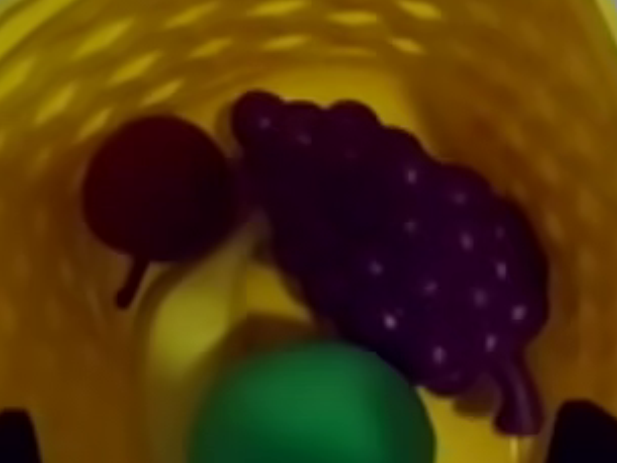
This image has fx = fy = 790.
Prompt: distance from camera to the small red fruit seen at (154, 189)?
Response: 25 centimeters

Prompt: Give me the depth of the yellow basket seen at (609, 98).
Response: 19 centimeters

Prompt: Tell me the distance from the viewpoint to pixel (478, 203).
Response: 24 centimeters

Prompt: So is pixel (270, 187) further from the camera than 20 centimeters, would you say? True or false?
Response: True

